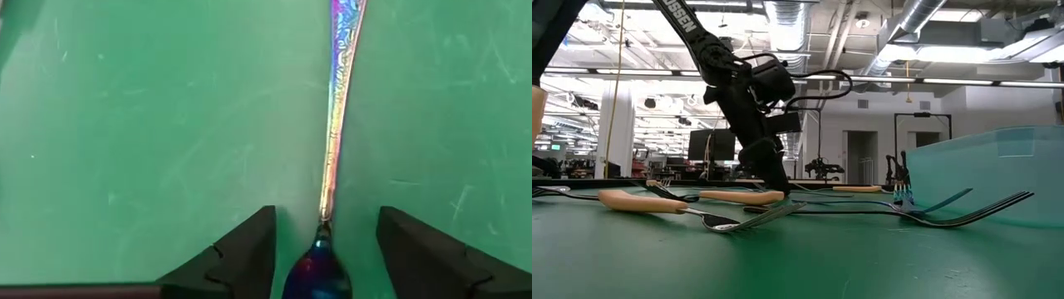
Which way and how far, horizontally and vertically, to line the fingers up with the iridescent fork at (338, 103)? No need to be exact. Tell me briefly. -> Approximately 3 mm right and 39 mm up.
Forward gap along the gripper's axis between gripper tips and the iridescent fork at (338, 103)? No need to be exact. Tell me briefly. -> 9 mm or so.
